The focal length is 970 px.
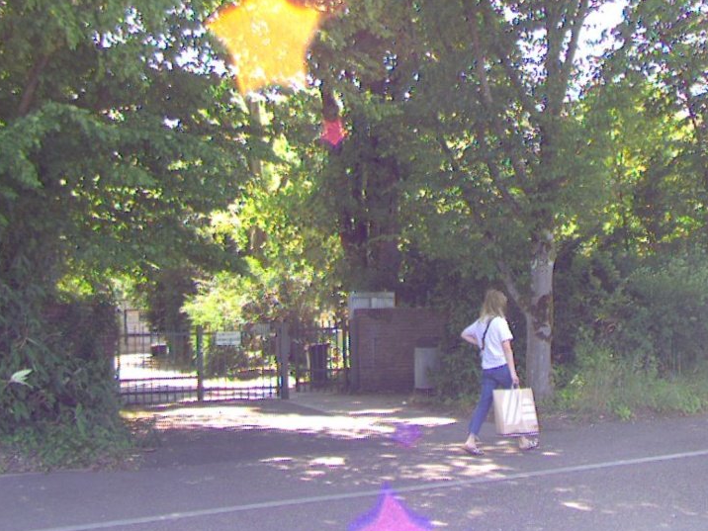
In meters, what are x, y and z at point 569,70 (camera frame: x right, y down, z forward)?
(3.04, -2.64, 13.72)

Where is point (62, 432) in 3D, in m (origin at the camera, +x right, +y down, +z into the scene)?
(-2.79, 1.54, 9.35)

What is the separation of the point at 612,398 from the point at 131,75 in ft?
23.7

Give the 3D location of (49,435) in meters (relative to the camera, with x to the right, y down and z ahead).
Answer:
(-2.89, 1.56, 9.29)

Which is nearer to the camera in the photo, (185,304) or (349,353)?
(349,353)

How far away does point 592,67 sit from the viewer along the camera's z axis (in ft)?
37.5

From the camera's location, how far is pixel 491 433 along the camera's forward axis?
9359mm

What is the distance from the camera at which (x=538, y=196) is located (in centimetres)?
1238

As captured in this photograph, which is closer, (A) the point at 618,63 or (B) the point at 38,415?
(B) the point at 38,415

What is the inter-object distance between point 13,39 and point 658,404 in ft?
27.6

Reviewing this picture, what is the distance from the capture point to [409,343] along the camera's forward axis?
1842cm

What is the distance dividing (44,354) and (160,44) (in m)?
4.02

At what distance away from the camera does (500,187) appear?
43.1 feet

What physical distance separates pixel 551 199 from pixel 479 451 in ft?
12.8

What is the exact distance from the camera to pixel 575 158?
12131 mm

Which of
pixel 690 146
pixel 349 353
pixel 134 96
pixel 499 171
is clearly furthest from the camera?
pixel 349 353

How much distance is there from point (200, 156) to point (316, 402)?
6.93m

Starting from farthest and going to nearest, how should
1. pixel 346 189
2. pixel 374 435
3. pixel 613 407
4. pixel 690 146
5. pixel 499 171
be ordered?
pixel 346 189, pixel 690 146, pixel 499 171, pixel 613 407, pixel 374 435

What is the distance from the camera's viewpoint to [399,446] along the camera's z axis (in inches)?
392

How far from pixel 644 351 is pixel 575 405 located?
1.54 meters

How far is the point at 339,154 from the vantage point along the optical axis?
21279 millimetres

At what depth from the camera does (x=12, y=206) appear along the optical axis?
9.65m

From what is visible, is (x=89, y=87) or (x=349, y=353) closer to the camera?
(x=89, y=87)
